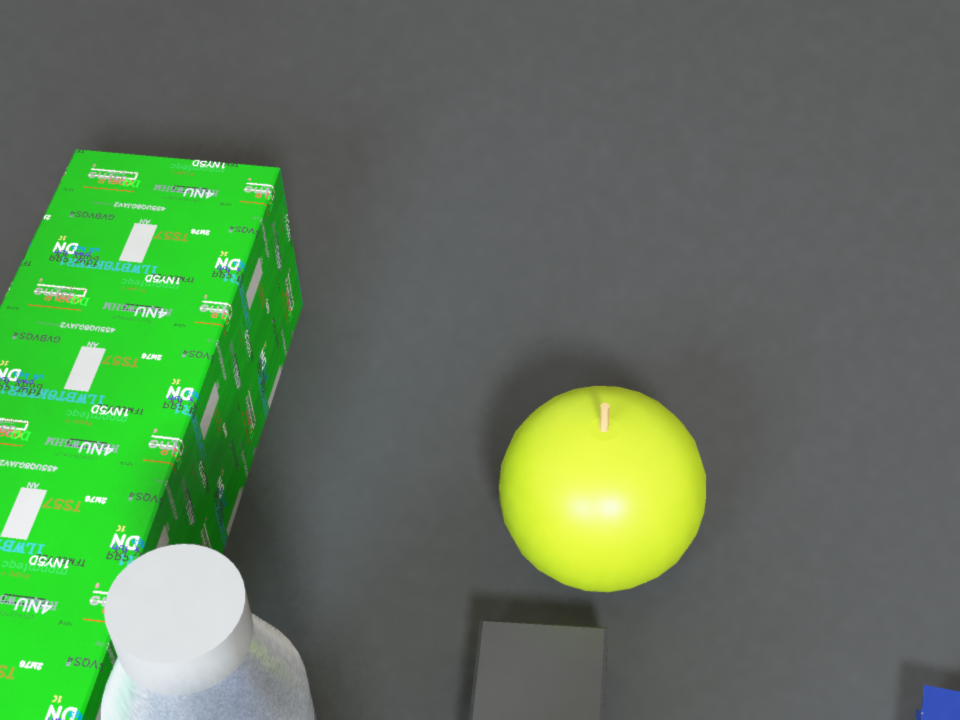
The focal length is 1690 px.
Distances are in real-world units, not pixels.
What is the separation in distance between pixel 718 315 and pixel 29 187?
265mm

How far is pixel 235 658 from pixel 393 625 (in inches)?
5.98

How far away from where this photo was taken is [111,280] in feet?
1.70

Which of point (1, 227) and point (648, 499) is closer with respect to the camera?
point (648, 499)

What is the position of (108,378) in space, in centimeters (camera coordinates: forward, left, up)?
(49.1, 10.8, -0.5)

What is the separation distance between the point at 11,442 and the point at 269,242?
4.42 inches

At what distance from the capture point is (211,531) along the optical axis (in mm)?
514

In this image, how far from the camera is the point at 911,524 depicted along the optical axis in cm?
52.8

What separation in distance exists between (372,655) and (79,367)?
0.397ft

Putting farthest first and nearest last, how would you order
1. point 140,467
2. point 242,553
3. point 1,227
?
point 1,227 → point 242,553 → point 140,467

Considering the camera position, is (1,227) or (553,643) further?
(1,227)

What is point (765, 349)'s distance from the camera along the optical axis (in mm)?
578

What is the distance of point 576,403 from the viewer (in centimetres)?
49.4

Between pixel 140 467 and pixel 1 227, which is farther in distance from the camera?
pixel 1 227

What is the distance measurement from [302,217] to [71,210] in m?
0.11

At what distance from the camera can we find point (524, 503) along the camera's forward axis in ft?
1.60

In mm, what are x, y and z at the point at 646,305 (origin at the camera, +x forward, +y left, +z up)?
(593, -58, 19)

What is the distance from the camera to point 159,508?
46.2 centimetres

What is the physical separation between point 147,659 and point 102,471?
126mm

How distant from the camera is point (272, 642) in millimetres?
383

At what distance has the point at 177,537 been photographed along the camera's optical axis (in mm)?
481

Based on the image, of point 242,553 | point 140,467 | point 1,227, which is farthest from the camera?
point 1,227

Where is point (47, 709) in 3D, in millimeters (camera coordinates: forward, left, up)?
(420, 107, -87)
